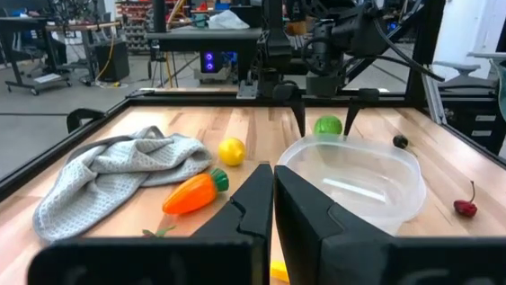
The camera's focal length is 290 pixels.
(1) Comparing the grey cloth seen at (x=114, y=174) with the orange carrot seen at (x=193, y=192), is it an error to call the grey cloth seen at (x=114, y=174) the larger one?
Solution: no
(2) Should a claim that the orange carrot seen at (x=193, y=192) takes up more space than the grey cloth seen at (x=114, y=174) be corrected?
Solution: yes
